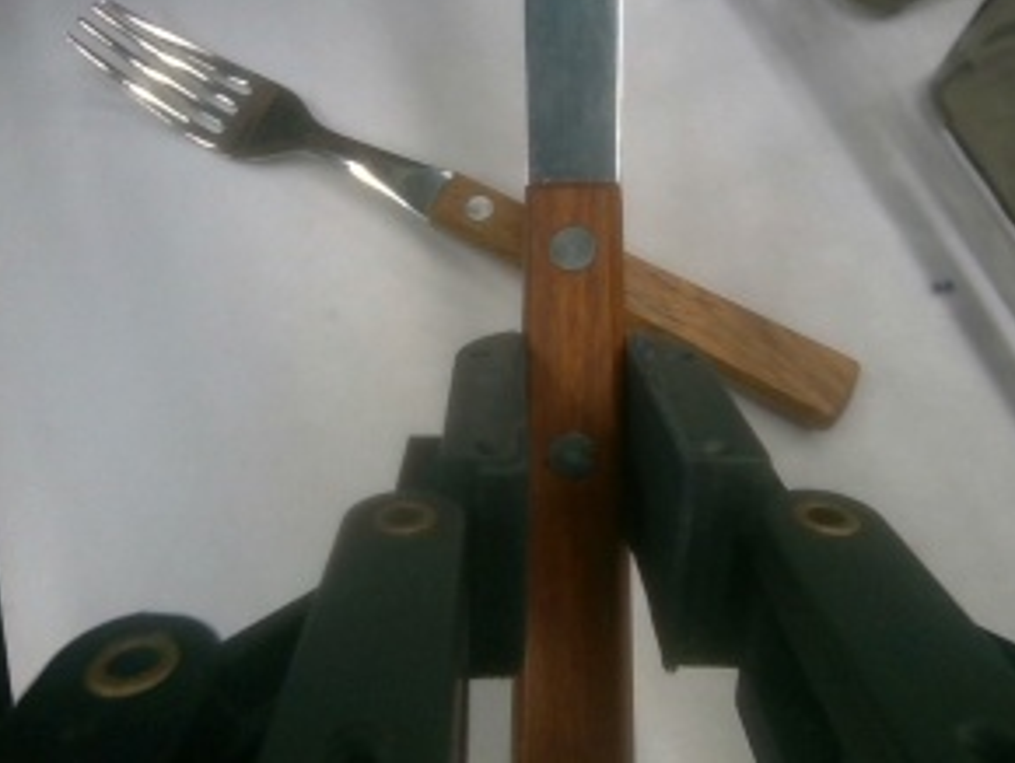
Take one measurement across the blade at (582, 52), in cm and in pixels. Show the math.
Actual span ≈ 1.0 cm
Opposite edges: (530, 52), (617, 52)
Apparent span = 617 - 530 = 87 px
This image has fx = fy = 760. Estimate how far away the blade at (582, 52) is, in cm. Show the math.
Depth = focal length × actual span / apparent span = 760 × 1.0 / 87 = 8.7 cm
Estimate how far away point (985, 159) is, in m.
0.170
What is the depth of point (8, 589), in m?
0.165
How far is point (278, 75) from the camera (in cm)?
19.9
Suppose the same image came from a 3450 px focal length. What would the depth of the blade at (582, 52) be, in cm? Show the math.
Depth = focal length × actual span / apparent span = 3450 × 1.0 / 87 = 39.7 cm
